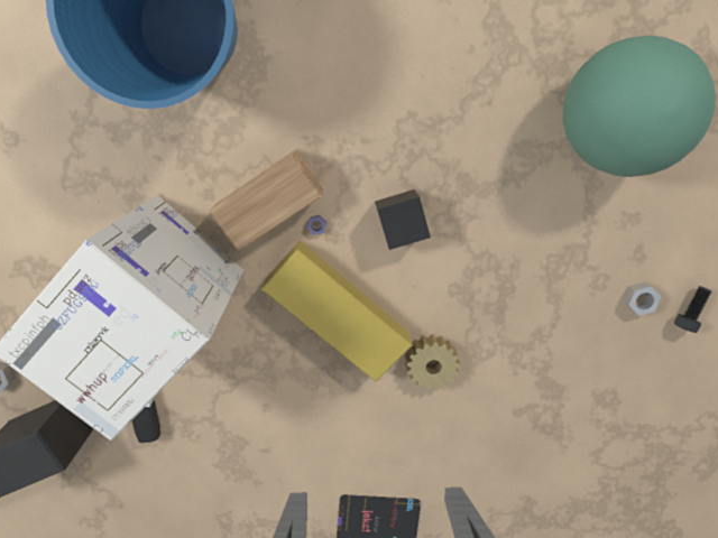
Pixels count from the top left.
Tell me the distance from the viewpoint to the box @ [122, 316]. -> The camera is 243 mm from the box @ [122, 316].
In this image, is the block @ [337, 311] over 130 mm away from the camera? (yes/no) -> yes
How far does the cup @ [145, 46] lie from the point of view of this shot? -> Its depth is about 299 mm.
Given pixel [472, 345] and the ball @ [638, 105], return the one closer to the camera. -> Should be the ball @ [638, 105].
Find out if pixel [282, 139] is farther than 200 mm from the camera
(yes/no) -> yes
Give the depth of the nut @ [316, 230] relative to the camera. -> About 334 mm from the camera.
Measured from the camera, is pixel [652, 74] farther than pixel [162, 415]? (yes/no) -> no
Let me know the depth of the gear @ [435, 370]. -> Approximately 356 mm.
